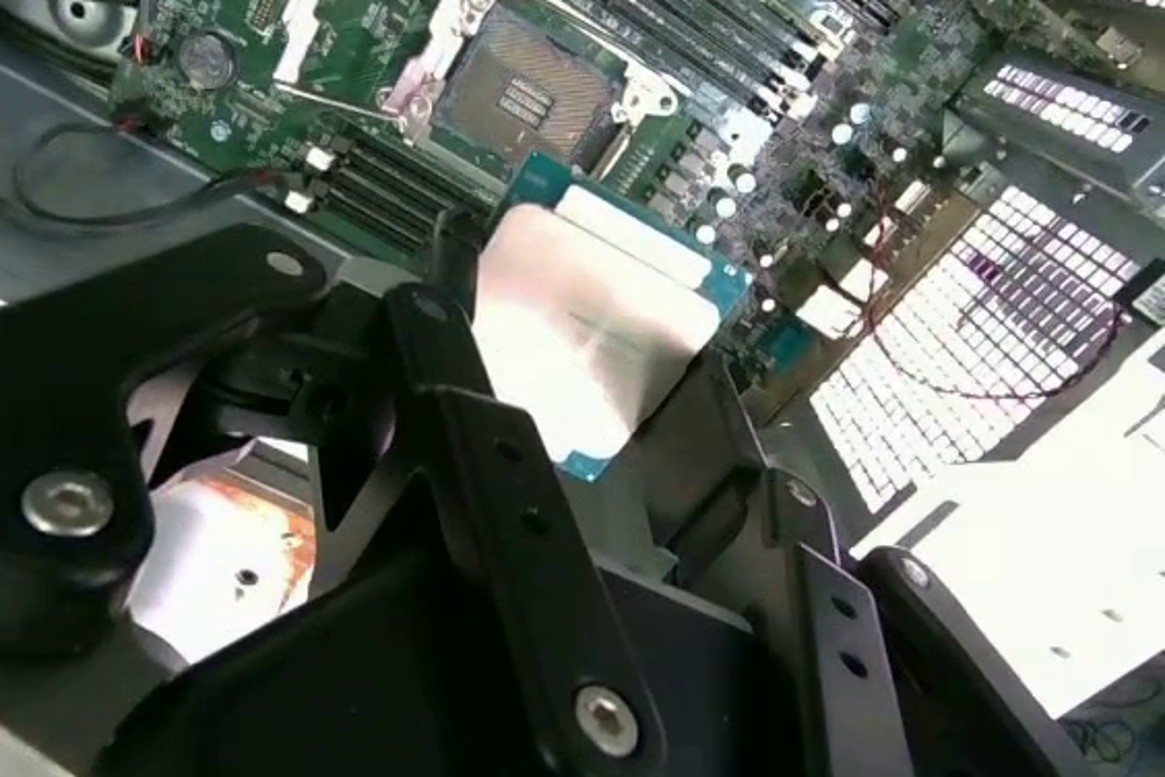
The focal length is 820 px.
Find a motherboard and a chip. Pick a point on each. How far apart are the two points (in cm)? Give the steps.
Motherboard: at (744, 56), depth ~ 30.8 cm
Chip: at (519, 98), depth ~ 31.8 cm
Offset across the image ~ 8.6 cm
Depth offset = 31.8 - 30.8 = 1.0 cm
Total distance = sqrt(offset across the image**2 + depth offset**2) = sqrt(8.6**2 + 1.0**2) = 8.7 cm
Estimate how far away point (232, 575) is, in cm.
43.6
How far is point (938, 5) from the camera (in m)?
0.300
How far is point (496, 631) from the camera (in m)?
0.069
